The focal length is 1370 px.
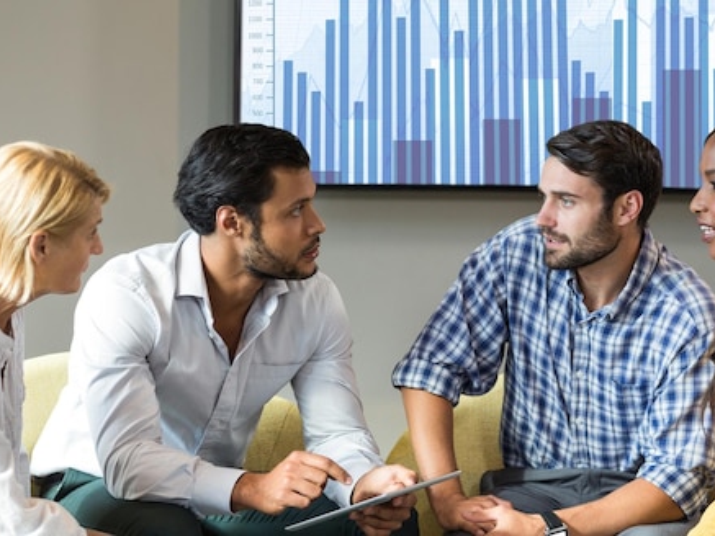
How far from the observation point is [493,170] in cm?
349

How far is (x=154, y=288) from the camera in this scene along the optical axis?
2.70 metres

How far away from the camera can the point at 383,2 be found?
3464 millimetres

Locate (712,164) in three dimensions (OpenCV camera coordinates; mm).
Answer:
(604, -177, 2334)

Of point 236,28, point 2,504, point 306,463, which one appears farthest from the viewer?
point 236,28

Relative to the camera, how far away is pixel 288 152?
2743 millimetres

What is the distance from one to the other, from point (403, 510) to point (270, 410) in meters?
0.63

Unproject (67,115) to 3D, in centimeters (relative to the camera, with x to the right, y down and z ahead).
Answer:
(-74, -39, 352)

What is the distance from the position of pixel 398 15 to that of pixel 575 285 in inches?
39.2

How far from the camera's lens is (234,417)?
110 inches

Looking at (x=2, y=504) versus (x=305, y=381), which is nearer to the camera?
(x=2, y=504)

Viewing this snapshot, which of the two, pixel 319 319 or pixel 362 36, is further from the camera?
pixel 362 36

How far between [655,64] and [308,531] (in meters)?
1.55

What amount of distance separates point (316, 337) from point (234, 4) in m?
1.05

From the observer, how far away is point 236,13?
3459mm

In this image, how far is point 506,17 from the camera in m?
3.46

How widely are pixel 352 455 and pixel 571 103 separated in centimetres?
120

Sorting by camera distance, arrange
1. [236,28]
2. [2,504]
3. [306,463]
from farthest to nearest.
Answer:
[236,28]
[306,463]
[2,504]

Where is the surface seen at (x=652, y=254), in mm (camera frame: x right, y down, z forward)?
(608, -29, 2832)

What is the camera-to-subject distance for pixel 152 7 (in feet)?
11.5

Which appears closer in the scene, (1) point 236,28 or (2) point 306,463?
(2) point 306,463

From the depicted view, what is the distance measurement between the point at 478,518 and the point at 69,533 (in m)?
0.85

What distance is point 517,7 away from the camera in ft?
11.4
